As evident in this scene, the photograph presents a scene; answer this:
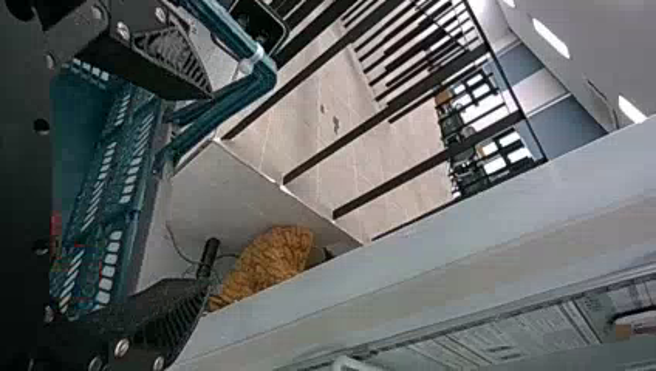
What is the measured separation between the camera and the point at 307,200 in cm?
151.4

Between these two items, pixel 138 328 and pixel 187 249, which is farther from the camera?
pixel 187 249

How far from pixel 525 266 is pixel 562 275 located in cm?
3.0

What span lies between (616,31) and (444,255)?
396.0 cm

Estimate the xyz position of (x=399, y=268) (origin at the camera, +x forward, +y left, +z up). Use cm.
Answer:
(22.7, -4.5, -5.7)

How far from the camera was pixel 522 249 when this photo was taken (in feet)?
0.627

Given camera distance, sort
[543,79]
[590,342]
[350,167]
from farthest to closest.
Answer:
[543,79] > [350,167] > [590,342]

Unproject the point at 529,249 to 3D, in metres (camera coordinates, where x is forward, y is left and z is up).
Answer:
(0.191, -0.112, -0.038)

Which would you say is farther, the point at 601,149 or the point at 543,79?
the point at 543,79

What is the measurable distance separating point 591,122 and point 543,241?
4.345 meters

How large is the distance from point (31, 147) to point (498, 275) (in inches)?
9.03

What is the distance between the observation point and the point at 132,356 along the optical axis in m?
0.104

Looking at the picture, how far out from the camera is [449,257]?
0.684 ft

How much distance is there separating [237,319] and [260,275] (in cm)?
120.0

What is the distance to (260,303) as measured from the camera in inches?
11.93

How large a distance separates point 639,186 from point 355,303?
0.177 m

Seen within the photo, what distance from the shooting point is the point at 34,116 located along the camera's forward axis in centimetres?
7.6

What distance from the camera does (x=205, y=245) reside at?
1.713 meters

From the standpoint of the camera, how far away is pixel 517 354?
0.322 m

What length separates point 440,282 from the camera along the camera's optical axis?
217 mm

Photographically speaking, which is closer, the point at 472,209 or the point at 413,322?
the point at 472,209

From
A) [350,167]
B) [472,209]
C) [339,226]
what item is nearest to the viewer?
[472,209]

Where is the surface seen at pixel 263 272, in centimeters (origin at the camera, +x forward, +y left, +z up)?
(147.2, 30.5, -39.0)
